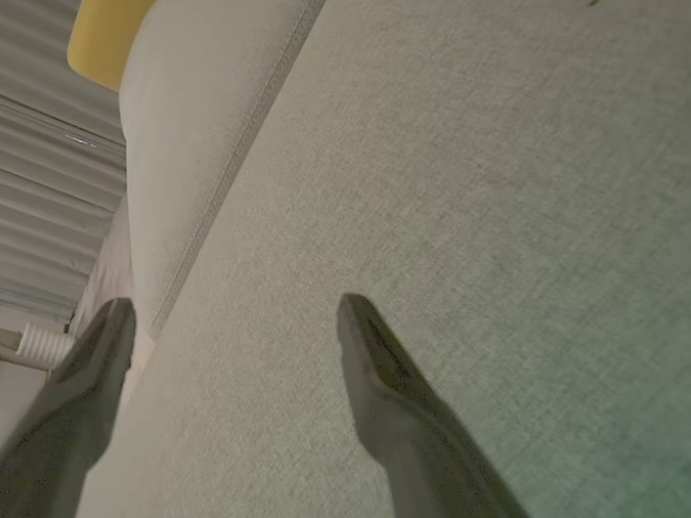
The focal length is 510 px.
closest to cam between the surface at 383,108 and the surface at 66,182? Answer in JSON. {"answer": "surface at 383,108"}
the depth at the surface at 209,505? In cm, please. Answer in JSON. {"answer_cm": 23.2}
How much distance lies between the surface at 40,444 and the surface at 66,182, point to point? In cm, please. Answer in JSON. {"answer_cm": 389.5}
